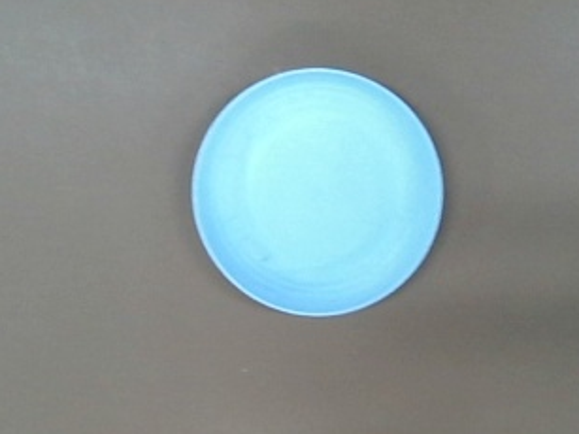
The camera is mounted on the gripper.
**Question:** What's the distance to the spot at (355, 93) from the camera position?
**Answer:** I'd estimate 57.7 centimetres.

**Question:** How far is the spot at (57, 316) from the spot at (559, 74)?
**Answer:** ~46.4 centimetres

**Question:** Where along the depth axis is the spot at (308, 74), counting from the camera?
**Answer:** That's 56.9 centimetres.

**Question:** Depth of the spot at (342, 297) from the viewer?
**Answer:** Roughly 59.8 centimetres from the viewpoint.

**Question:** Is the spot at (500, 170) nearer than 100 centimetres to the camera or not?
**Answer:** Yes

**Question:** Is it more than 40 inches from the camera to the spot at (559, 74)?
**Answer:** No

